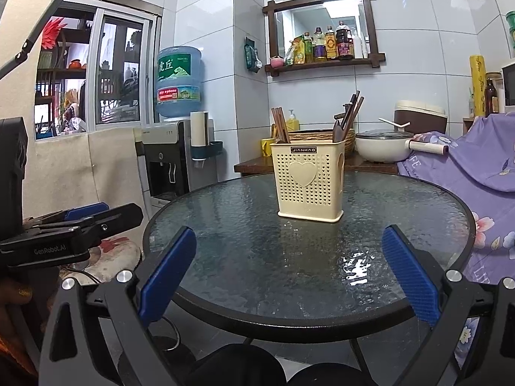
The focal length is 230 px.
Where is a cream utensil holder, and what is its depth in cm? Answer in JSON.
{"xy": [307, 169], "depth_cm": 43.9}
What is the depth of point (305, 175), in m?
0.444
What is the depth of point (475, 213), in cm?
56.0
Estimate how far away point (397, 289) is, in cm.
22.4
